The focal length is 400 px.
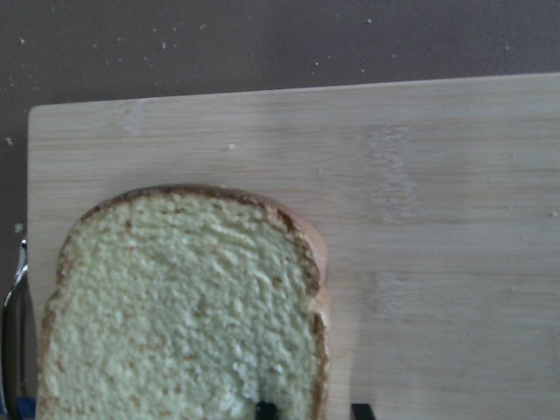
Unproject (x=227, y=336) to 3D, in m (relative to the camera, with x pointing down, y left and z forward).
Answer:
(0.047, 0.020, 0.149)

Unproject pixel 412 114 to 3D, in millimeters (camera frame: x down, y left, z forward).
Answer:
(-37, -52, 160)

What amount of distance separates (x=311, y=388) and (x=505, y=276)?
0.275 ft

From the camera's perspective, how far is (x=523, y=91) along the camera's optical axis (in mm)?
153

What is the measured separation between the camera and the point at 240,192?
152 mm

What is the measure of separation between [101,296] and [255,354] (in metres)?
0.064

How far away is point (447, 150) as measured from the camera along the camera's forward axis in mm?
157

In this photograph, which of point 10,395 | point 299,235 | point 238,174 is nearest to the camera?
point 299,235

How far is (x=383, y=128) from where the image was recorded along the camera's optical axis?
161mm

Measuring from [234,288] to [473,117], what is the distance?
0.367ft

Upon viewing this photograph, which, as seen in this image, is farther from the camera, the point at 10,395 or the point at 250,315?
the point at 10,395

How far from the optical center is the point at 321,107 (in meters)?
0.166

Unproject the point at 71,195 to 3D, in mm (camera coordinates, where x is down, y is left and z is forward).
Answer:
(-6, 96, 184)

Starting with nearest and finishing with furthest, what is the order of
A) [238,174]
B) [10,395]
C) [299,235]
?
[299,235] < [238,174] < [10,395]

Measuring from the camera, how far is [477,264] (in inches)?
6.09

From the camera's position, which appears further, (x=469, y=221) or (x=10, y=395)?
(x=10, y=395)

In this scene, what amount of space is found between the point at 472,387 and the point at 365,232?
0.072m

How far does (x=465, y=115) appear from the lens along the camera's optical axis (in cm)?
15.6

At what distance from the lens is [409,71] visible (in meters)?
0.173

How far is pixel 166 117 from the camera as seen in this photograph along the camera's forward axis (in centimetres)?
17.8

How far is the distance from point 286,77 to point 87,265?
0.115 m

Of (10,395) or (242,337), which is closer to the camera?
(242,337)

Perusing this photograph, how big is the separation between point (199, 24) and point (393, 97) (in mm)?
97
